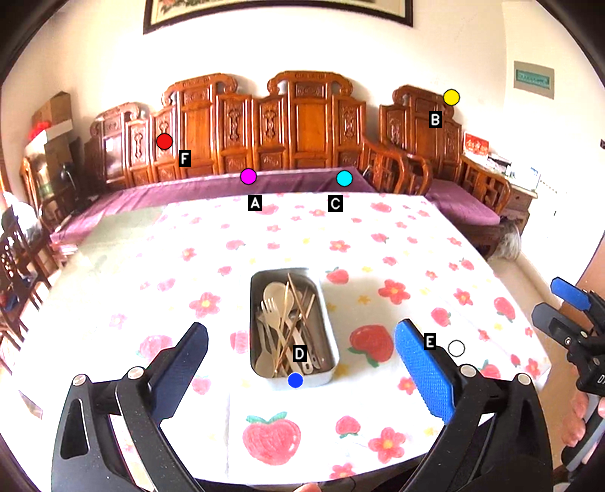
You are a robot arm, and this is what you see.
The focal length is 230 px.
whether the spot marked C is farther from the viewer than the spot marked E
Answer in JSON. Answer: {"value": true}
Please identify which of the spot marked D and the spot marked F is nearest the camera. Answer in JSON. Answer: {"value": "spot marked D"}
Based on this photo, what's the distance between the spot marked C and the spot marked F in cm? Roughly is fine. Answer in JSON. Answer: {"value_cm": 117}
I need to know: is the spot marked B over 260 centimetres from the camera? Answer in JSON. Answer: {"value": false}
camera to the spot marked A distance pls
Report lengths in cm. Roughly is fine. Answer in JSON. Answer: {"value_cm": 125}
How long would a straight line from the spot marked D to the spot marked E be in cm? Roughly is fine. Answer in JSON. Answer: {"value_cm": 30}
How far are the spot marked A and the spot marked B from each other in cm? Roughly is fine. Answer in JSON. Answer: {"value_cm": 160}
